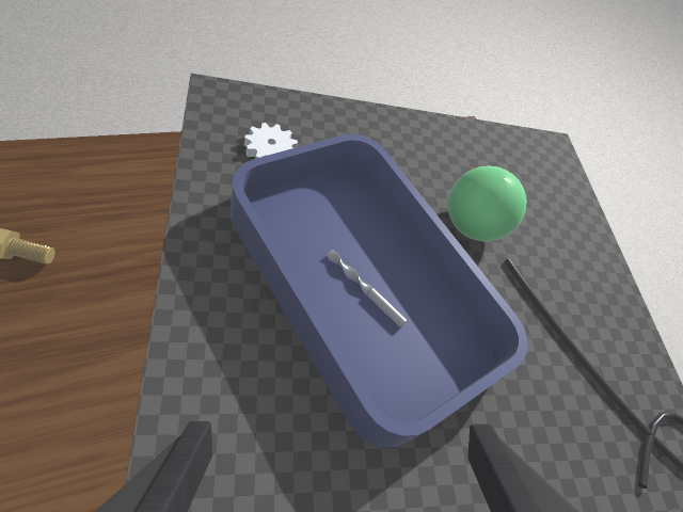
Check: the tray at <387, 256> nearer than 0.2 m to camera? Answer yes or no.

No.

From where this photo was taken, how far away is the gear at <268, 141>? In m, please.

0.424

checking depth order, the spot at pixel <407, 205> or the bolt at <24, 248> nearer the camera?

bolt at <24, 248>

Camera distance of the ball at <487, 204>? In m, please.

0.382

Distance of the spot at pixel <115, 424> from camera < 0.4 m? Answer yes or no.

Yes.

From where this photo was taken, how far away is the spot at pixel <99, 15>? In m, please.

1.757

